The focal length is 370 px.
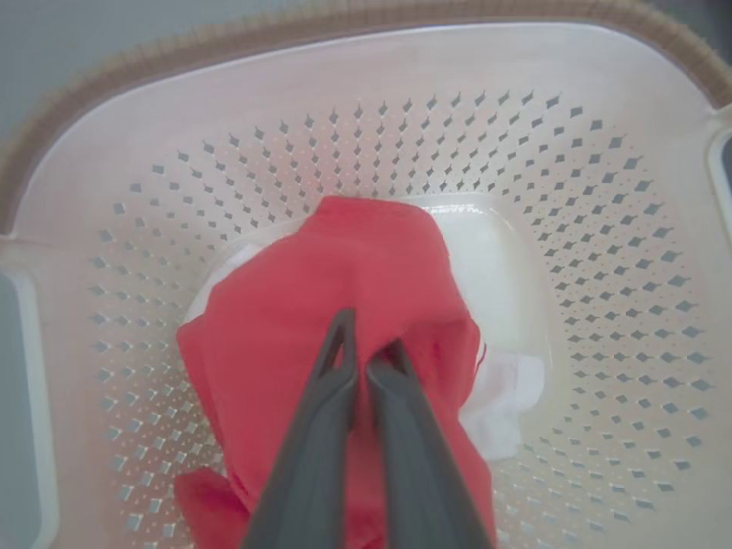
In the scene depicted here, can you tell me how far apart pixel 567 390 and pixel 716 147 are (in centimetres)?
14.9

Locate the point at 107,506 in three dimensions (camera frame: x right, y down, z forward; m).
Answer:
(-0.119, 0.107, 0.162)

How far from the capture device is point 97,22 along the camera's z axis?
0.326 meters

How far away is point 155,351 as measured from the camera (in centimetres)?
23.2

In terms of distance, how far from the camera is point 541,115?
0.685 feet

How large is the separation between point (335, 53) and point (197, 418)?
0.749ft

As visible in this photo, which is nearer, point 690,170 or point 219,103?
point 690,170

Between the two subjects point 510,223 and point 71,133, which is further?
point 510,223

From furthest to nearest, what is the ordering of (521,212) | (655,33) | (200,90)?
1. (521,212)
2. (200,90)
3. (655,33)

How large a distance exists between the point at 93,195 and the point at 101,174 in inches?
0.49

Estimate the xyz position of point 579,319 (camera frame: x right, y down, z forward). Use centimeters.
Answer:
(13.4, 2.8, 22.7)

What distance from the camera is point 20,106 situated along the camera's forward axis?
0.308m

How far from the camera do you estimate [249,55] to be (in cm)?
17.9

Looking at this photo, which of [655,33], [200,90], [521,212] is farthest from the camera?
[521,212]

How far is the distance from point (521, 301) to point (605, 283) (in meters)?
0.069

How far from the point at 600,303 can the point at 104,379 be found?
279 mm

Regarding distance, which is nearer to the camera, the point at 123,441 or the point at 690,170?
the point at 690,170

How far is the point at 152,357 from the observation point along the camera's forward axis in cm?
23.0

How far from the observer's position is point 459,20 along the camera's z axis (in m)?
0.182

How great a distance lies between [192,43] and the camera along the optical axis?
16.5cm

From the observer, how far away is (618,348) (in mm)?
199

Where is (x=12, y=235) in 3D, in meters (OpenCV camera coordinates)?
(-0.156, -0.018, 0.160)

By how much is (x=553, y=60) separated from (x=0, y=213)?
0.871 ft
